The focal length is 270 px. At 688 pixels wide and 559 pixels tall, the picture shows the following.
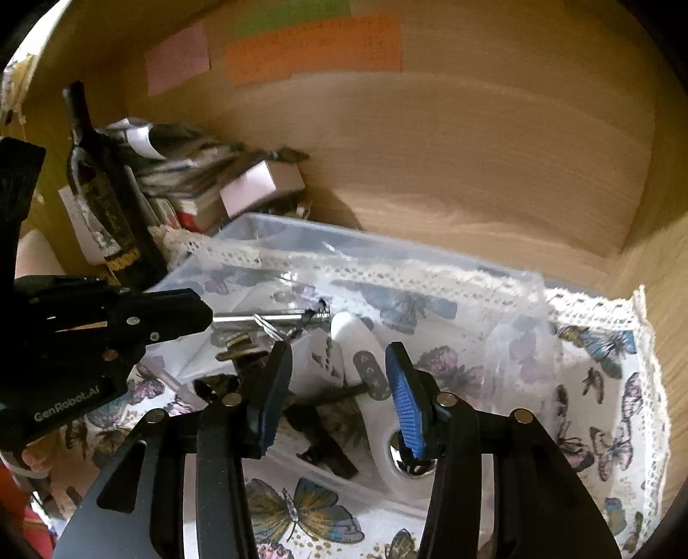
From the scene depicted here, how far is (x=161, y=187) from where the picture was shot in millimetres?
228

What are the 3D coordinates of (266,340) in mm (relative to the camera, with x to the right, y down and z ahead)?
(-56, 44, 203)

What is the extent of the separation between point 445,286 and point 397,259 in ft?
0.175

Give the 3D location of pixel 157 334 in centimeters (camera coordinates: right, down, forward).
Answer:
(-8.8, 2.4, 10.7)

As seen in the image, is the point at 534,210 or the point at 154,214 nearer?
the point at 534,210

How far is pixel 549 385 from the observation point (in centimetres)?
15.3

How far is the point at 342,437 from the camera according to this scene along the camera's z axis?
0.497 feet

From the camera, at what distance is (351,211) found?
31.6 centimetres

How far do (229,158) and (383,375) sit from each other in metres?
0.271

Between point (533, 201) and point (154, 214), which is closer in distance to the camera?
point (533, 201)

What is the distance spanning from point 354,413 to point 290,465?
5.5 cm

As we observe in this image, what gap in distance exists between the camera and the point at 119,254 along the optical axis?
229 mm

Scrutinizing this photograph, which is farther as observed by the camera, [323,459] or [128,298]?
[323,459]

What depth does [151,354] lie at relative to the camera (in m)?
0.199

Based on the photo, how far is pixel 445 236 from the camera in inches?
11.55

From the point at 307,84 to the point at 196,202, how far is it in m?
0.175

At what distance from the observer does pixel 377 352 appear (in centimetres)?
17.9

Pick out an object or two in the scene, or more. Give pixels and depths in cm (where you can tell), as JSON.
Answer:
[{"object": "clear plastic box", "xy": [430, 275]}, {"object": "metal rod", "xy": [267, 318], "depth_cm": 21.4}, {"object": "dark wine bottle", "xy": [103, 202]}]
